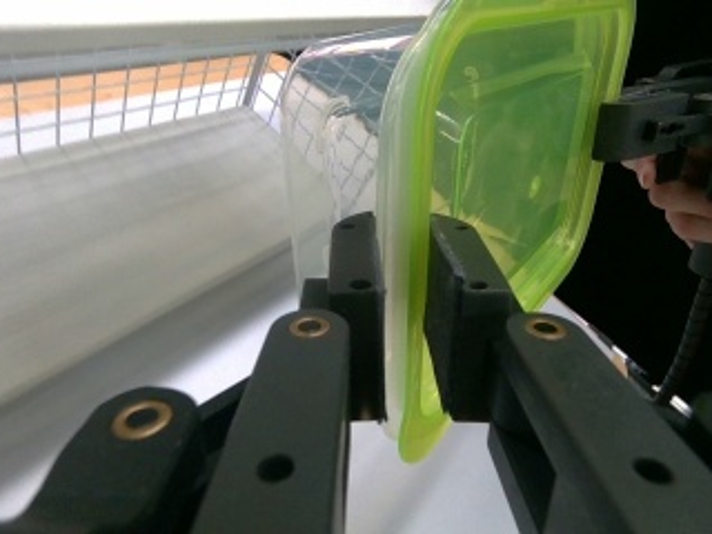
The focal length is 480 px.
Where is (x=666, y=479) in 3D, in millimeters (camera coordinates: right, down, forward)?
(33, 22, 50)

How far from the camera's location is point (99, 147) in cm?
38.1

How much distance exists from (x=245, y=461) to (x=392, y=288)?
61mm

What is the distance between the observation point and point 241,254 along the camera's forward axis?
371 millimetres

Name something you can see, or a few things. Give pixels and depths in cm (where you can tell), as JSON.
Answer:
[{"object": "clear tub", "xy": [334, 134]}, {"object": "green lid", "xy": [497, 145], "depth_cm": 17.6}]

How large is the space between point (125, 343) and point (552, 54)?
0.909 ft

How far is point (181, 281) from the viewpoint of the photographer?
333 mm

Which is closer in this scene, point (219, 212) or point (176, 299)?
point (176, 299)

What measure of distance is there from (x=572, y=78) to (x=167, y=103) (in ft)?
1.250

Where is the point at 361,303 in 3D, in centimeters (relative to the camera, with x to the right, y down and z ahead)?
(0.1, 0.6, 8.1)

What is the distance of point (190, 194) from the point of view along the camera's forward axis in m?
0.391

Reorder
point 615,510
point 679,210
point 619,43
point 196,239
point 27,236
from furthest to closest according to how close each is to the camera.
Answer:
point 196,239 → point 27,236 → point 679,210 → point 619,43 → point 615,510

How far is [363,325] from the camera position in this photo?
81 millimetres

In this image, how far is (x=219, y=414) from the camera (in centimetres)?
6.9

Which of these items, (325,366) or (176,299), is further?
(176,299)

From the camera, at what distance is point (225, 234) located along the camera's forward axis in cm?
37.8

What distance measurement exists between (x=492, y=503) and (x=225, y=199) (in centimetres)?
31.3

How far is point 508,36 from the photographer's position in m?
0.148
